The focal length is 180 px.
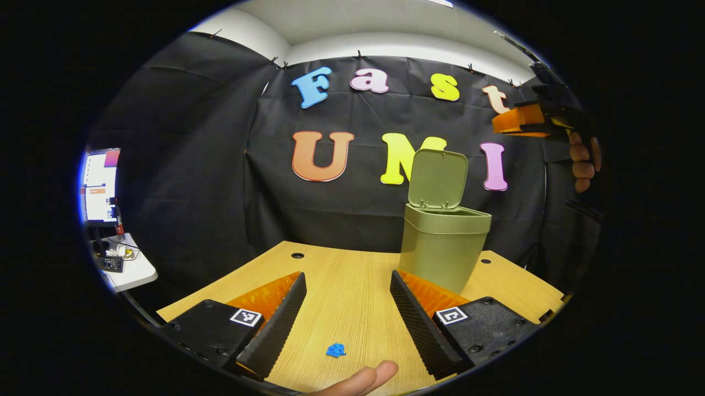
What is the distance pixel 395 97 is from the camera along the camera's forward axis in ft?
2.448

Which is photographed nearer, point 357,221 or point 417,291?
point 417,291

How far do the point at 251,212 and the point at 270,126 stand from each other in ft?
1.585

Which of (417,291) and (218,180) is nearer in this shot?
(417,291)

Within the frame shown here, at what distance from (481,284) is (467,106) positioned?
0.971m

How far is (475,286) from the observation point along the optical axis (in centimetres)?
37.8

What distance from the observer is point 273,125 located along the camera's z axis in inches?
28.59

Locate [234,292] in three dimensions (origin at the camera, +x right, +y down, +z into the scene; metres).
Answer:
(-0.285, 0.250, 0.310)

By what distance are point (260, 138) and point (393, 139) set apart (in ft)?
2.092

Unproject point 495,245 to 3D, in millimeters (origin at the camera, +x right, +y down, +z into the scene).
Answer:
(759, 253, 661)

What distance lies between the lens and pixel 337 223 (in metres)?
0.756

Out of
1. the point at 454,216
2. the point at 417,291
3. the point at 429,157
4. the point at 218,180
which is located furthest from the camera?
the point at 218,180

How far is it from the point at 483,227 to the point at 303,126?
821 millimetres

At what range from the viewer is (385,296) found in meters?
0.386

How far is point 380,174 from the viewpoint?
763 mm

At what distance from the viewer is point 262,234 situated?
0.750m

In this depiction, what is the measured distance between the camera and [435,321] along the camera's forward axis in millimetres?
63

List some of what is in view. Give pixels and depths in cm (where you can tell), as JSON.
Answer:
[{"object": "green bin", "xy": [444, 247], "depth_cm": 30.0}, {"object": "small blue scrap", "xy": [335, 350]}, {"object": "wooden table", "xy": [347, 286], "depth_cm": 43.1}]
